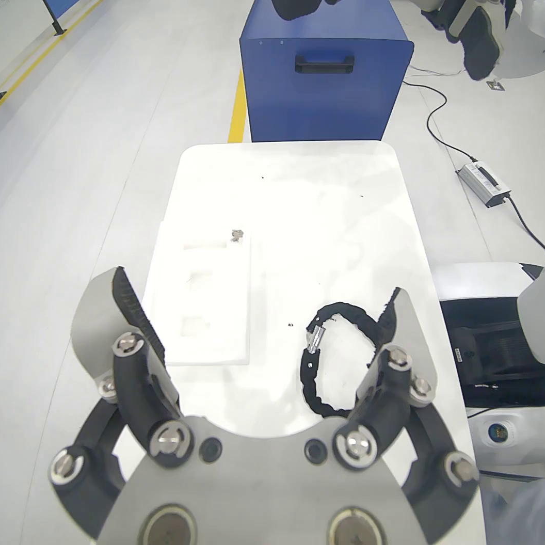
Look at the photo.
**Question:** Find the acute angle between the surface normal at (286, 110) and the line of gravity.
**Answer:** about 88°

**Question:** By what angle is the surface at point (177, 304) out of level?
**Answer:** about 6°

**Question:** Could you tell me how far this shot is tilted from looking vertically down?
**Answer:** about 27°

